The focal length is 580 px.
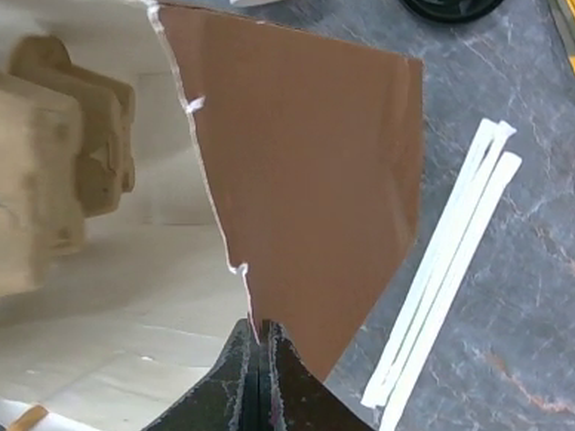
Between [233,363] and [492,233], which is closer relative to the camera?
[233,363]

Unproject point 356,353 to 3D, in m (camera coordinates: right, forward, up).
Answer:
(0.054, 0.456, -0.110)

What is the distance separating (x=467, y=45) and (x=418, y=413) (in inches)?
11.41

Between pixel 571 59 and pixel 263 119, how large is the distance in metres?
0.382

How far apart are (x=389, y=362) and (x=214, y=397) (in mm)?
383

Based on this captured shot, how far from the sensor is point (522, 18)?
451 millimetres

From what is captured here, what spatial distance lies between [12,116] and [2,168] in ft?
0.050

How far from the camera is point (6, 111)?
0.540 ft

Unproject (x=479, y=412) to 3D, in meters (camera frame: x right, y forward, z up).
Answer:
(0.155, 0.462, -0.159)

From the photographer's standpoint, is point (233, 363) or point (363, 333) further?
point (363, 333)

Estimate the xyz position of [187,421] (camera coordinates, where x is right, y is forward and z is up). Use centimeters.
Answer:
(-1.5, 8.2, -3.0)

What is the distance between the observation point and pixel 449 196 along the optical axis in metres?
0.453

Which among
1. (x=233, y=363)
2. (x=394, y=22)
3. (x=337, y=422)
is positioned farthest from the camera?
(x=394, y=22)

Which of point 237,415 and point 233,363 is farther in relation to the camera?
point 233,363

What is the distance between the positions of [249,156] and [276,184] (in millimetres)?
16

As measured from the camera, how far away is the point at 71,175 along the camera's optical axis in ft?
0.629

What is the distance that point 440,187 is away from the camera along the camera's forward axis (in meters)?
0.454

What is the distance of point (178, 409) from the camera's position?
87 mm

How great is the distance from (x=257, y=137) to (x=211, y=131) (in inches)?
0.88

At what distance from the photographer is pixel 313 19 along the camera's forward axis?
44.7 centimetres

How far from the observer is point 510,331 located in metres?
0.460

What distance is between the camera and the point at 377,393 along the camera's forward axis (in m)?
0.454

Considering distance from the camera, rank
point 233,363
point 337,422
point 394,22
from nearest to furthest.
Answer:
point 337,422 < point 233,363 < point 394,22
